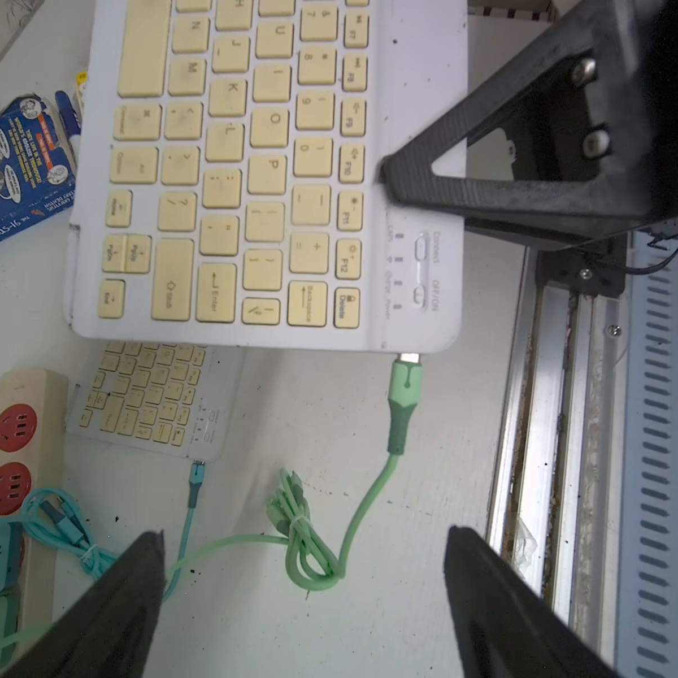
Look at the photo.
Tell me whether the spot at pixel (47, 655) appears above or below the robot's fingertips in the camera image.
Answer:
Below
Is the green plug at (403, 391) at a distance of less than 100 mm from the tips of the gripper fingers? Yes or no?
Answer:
Yes
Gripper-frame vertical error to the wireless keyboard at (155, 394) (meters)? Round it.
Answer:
0.11 down
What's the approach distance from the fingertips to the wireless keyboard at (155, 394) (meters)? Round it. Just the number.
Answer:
0.22
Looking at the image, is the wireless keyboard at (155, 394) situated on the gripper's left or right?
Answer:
left
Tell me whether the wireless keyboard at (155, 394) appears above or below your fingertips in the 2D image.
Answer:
Above
